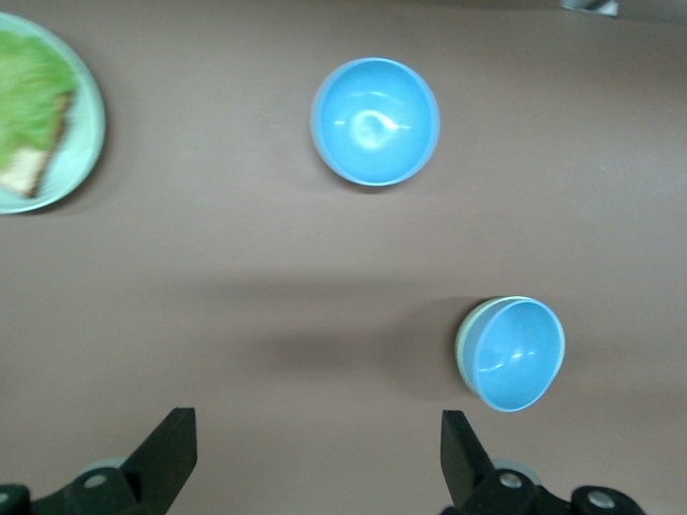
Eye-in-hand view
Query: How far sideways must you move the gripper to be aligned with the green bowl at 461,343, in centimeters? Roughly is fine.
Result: Right by 15 centimeters
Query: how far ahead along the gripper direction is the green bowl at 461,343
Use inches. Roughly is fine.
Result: ~13 inches
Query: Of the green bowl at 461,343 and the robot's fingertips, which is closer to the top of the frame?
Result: The green bowl at 461,343
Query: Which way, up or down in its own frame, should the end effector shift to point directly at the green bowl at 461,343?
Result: Down
